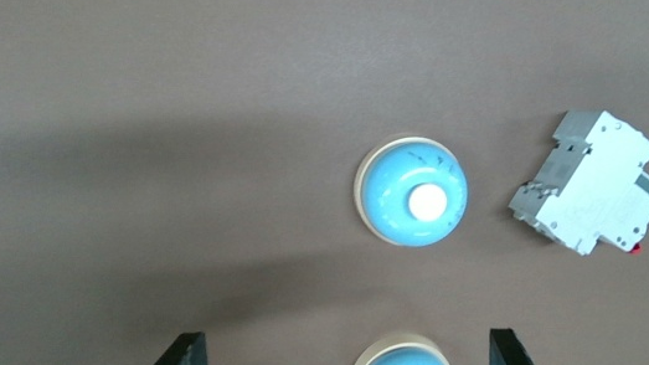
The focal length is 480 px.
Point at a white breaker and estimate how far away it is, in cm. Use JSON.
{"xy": [590, 196], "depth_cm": 27.6}
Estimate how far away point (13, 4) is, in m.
0.24
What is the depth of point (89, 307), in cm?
26.2
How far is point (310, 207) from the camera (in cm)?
28.0
